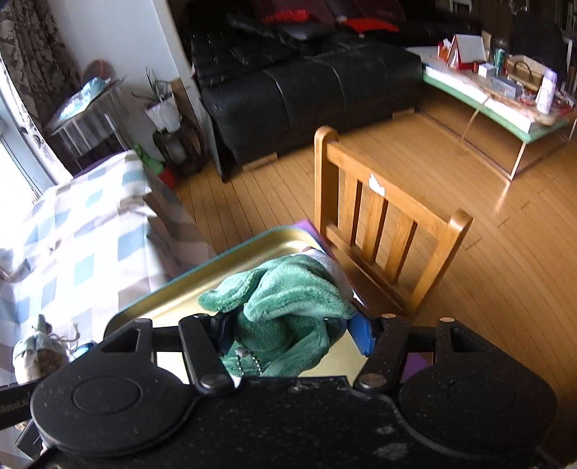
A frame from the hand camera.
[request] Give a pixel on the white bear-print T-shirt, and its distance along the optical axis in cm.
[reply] This image doesn't seem to have a white bear-print T-shirt in it.
